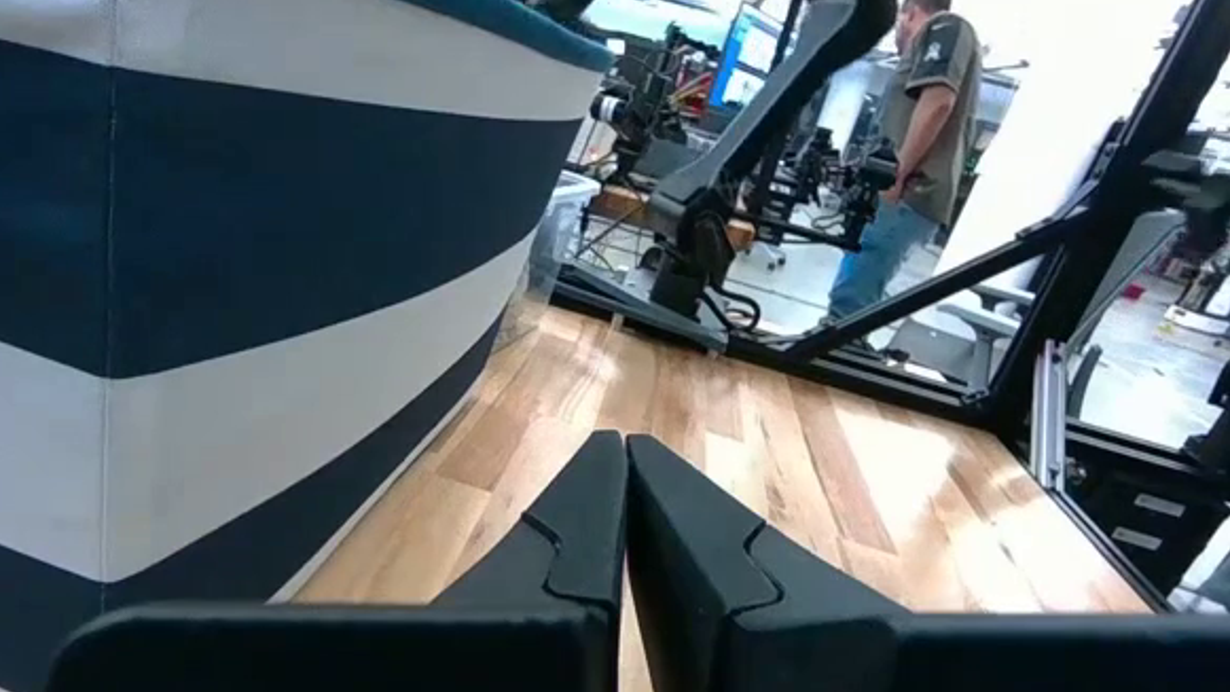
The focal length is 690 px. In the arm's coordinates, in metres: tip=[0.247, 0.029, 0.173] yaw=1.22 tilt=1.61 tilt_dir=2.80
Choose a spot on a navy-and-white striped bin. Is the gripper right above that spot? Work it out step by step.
Navy-and-white striped bin: at (200, 246)
Going straight down, the gripper lands: below the picture
Error right in the picture ≈ -0.096 m
Error up in the picture ≈ 0.055 m
Picture right, in the arm's axes = (cos(yaw), sin(yaw)) = (cos(1.22), sin(1.22)) = (0.344, 0.939)
Picture up, in the arm's axes = (-sin(yaw), cos(yaw)) = (-0.939, 0.344)
Move = error right · picture right + error up · picture up = -0.096 · (0.344, 0.939) + 0.055 · (-0.939, 0.344) = (-0.085, -0.071) m
Goal = tip + move = (0.247, 0.029) + (-0.085, -0.071) = (0.162, -0.042) m
Distance to move = √((-0.085)² + (-0.071)²) = 0.111 m
Lined up (within 0.02 m)? 0.111 ≥ 0.02, so no
